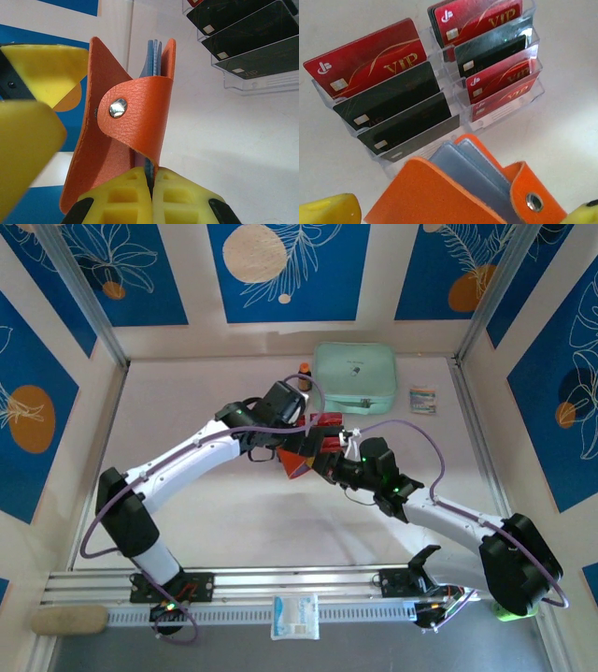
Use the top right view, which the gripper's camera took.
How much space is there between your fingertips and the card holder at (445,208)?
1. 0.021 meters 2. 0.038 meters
1.
